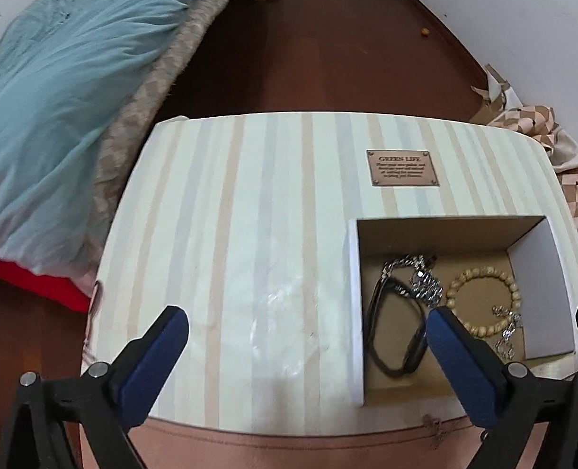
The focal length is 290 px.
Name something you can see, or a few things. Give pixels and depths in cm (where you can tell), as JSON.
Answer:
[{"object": "brown label plate", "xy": [403, 169], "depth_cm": 29.1}, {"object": "black band", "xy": [394, 328]}, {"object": "blue quilt", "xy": [67, 82]}, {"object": "striped box", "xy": [256, 234], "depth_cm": 27.4}, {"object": "dark wooden floor", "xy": [327, 59], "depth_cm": 113.8}]

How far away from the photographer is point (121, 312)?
25.0cm

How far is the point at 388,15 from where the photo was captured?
1.366 m

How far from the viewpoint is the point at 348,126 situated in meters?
0.324

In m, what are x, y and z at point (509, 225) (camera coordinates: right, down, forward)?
(0.182, -0.006, 0.191)

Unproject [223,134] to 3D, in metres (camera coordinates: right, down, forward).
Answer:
(-0.081, -0.122, 0.337)

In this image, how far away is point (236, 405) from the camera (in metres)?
0.208

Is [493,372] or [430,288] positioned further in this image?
[430,288]

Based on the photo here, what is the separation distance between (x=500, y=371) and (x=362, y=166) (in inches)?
10.33

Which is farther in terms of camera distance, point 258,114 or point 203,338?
point 258,114

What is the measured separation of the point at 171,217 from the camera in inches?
11.51

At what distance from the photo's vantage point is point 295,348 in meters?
0.226

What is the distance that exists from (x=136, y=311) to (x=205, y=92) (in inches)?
43.38

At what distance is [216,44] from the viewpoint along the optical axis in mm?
1307

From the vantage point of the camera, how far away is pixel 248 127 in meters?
0.337

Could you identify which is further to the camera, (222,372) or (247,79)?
(247,79)

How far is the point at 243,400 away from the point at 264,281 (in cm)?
10.7

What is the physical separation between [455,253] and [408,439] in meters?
0.174
